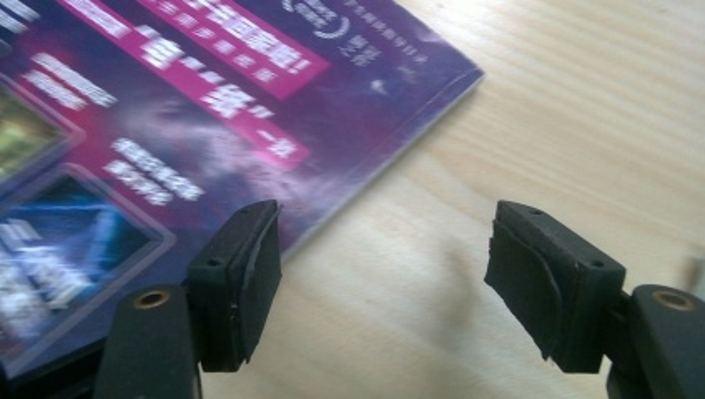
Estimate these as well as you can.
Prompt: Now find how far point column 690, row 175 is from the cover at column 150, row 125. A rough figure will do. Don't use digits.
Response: One hundred ninety-one millimetres

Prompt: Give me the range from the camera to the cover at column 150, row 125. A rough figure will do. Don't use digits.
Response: One hundred nine millimetres

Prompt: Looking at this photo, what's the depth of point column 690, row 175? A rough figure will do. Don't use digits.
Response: One hundred thirty-five millimetres

